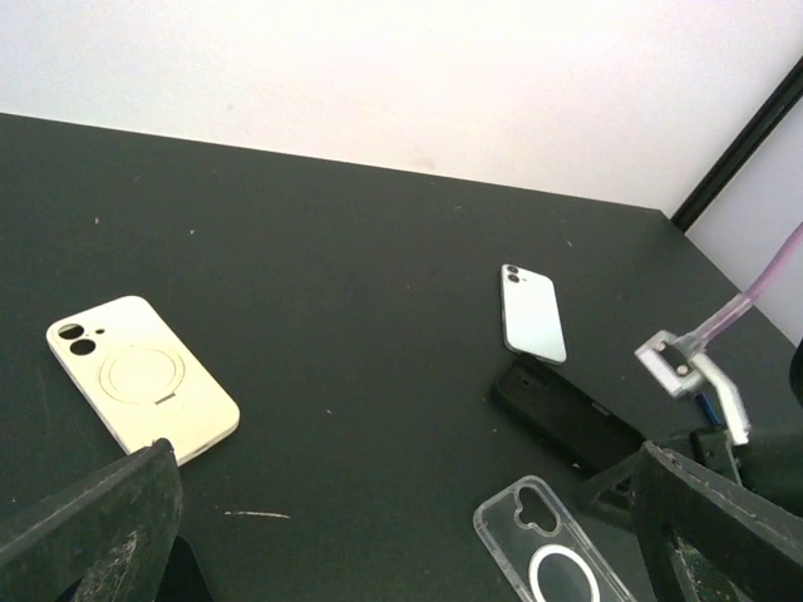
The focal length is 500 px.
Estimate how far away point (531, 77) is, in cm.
67.5
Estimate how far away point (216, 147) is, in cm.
62.2
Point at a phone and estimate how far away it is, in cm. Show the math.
Position in the image: (148, 389)
Endpoints: (97, 412), (184, 346)
Size in pixels = √((184 - 97)² + (412 - 346)²) = 109 px
Actual size ≈ 7.5 cm
Distance from the camera = focal length · actual size / size in pixels = 500 · 7.5 / 109 = 34.4 cm
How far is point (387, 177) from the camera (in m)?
0.70
